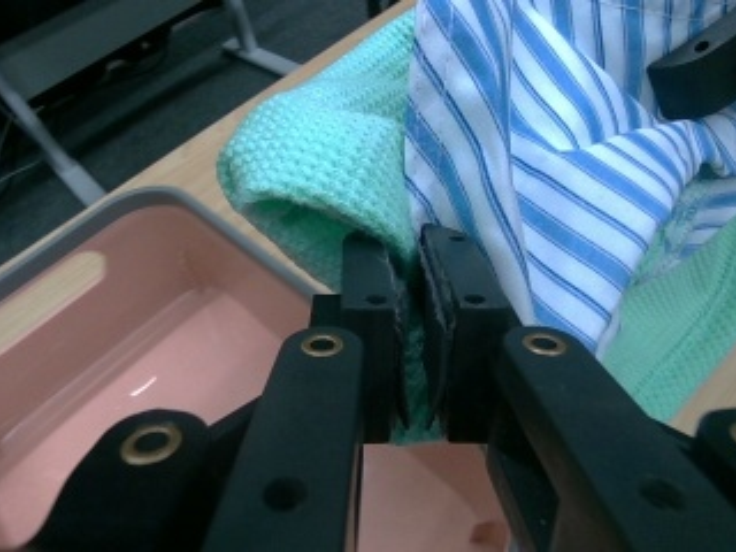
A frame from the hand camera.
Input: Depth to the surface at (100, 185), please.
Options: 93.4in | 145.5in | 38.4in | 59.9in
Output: 59.9in
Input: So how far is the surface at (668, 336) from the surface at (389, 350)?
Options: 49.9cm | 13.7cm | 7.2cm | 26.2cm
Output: 13.7cm
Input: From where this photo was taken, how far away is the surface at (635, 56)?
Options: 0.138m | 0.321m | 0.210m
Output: 0.138m
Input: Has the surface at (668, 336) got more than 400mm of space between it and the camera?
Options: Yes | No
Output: No
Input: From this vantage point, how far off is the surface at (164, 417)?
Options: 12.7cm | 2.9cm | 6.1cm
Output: 6.1cm
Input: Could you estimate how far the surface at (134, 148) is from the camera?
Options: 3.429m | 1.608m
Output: 1.608m
